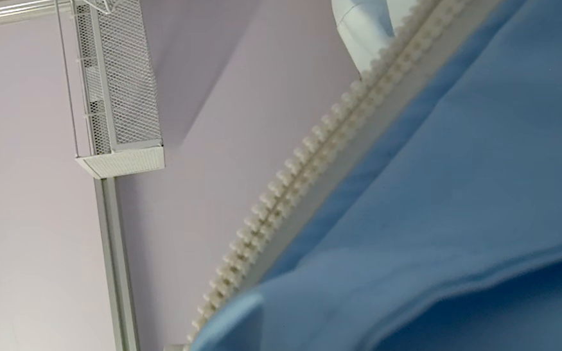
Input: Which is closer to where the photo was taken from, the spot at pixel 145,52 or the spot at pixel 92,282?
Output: The spot at pixel 145,52.
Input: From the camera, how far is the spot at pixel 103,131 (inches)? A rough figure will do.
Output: 23 inches.
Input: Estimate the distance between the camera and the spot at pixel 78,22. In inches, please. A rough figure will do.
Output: 24 inches.
